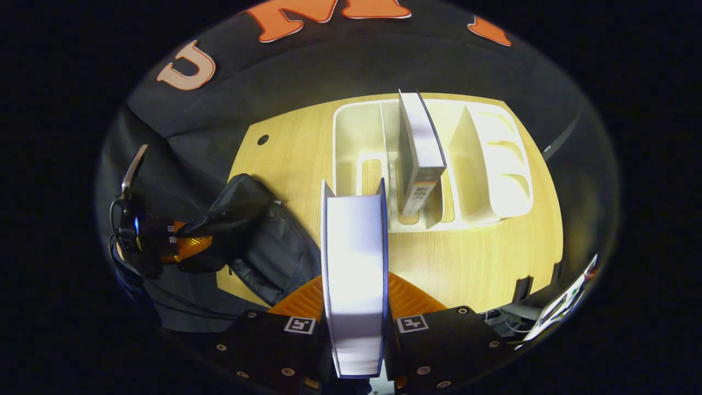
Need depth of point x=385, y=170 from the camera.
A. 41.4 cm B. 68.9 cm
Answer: A.
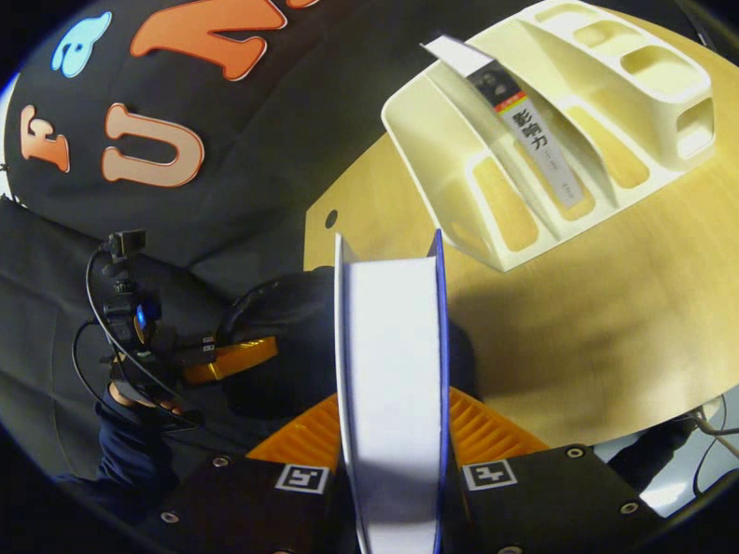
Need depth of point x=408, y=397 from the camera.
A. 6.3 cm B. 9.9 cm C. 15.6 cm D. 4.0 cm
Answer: B.
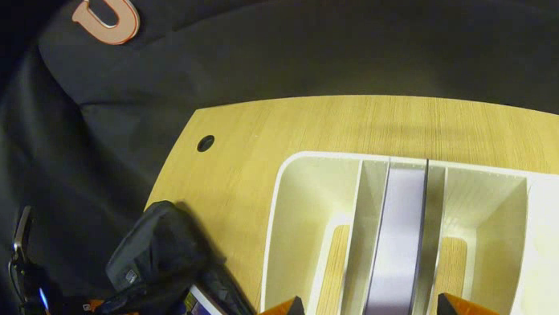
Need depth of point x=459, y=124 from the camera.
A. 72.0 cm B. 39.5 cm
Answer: B.
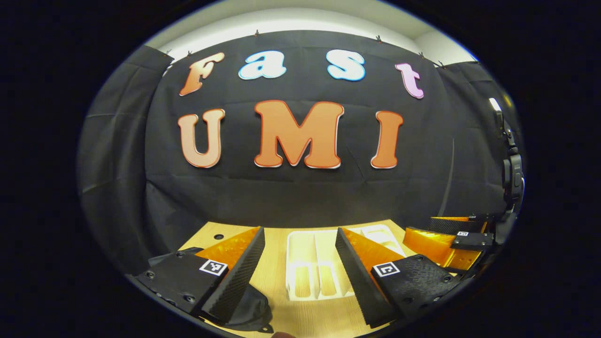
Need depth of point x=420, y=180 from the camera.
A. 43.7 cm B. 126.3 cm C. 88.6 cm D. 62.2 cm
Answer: D.
